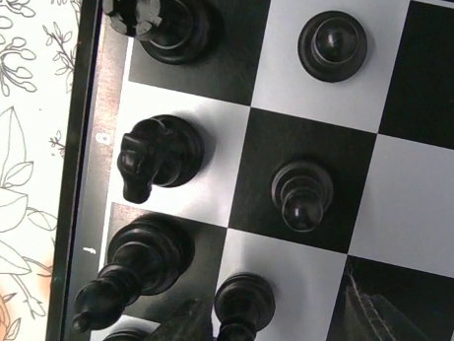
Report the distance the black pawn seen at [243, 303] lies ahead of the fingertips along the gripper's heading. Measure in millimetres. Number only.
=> 9
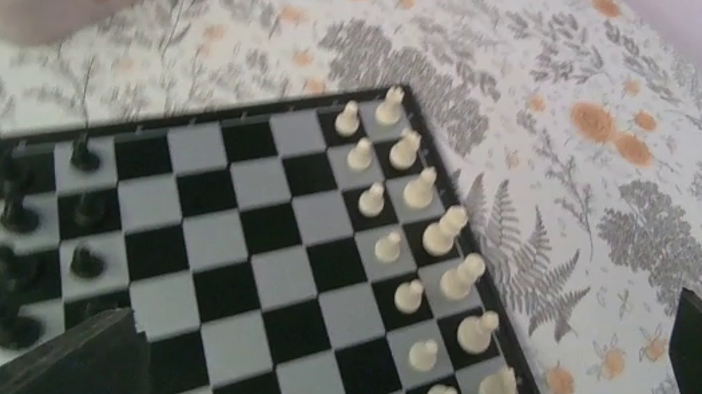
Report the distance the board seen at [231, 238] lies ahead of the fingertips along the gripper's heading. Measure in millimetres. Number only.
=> 203
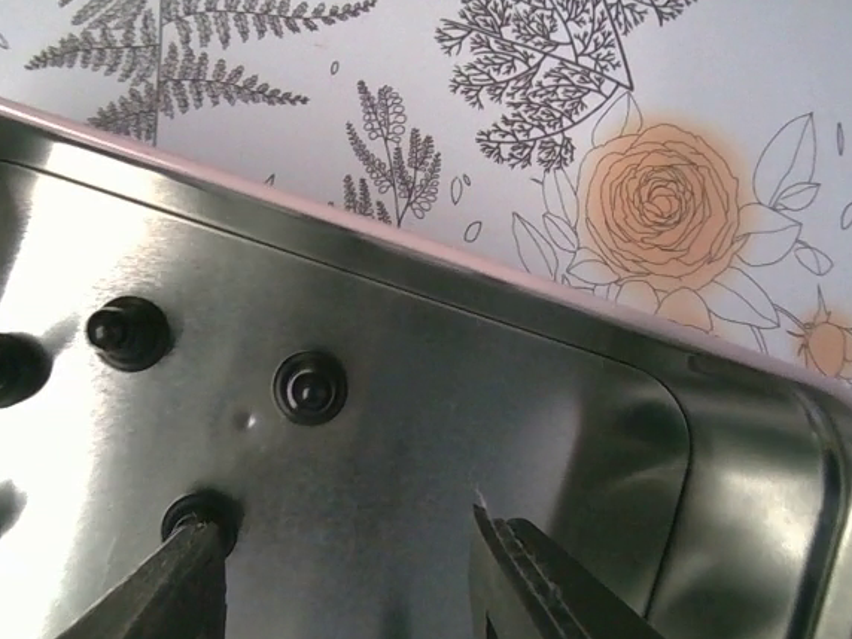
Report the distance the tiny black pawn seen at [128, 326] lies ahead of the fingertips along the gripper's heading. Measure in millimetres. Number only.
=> 32
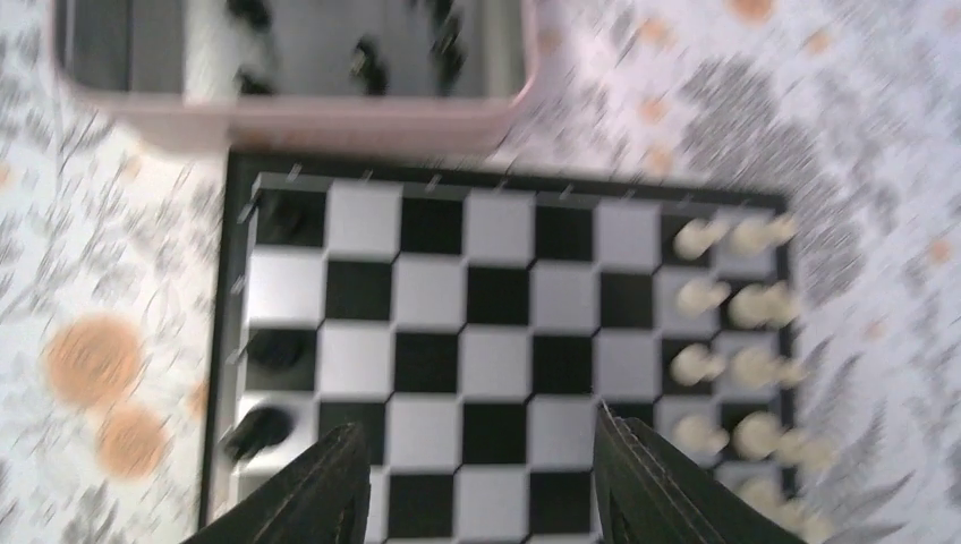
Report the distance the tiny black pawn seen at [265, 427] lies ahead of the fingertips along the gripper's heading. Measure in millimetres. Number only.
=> 82
